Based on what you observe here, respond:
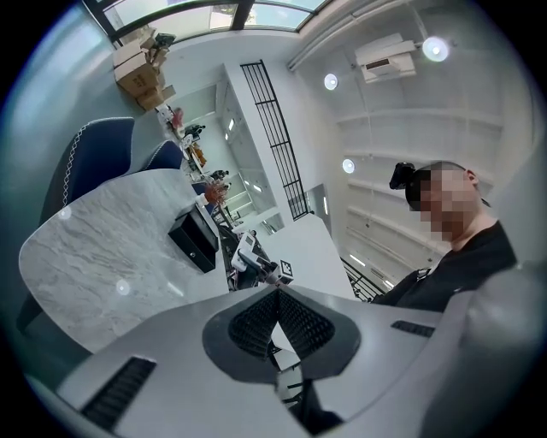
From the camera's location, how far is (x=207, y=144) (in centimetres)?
483.0

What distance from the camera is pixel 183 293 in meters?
0.297

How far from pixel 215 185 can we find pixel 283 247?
330.4cm

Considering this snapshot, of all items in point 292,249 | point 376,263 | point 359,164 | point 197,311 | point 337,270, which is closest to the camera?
point 197,311

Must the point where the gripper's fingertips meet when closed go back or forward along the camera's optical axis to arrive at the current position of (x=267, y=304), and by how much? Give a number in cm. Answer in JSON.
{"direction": "back", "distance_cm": 2.2}

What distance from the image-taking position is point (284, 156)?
4.146 metres

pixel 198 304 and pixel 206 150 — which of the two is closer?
pixel 198 304

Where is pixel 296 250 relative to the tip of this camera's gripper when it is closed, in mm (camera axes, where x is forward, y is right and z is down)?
(3721, 602, 870)

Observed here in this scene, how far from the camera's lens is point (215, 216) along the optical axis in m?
2.706

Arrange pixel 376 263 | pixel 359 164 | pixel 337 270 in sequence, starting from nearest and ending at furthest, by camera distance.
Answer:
pixel 337 270
pixel 359 164
pixel 376 263

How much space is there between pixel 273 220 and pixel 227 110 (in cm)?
479.2

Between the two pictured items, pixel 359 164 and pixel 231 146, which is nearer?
pixel 359 164

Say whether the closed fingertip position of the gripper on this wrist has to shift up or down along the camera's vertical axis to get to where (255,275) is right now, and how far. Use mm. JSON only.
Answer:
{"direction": "down", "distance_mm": 106}

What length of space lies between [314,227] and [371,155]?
3.347 meters

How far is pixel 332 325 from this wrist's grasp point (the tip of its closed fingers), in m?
0.061

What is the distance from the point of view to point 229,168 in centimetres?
567.4

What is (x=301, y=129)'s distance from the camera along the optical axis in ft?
12.670

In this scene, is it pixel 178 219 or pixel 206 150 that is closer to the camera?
pixel 178 219

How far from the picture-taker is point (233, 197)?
6223mm

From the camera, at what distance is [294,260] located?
11.774ft

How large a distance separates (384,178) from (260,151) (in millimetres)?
4461

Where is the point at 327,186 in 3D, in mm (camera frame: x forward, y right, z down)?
(5183, 2201, -1444)

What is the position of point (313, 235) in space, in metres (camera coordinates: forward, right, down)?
(4.170, 1.234, 0.525)

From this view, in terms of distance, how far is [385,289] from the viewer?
473.5 cm

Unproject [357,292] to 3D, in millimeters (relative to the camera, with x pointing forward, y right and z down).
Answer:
(4256, 3267, 2933)

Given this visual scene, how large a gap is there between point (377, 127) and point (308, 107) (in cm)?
241.6

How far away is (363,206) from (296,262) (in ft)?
13.849
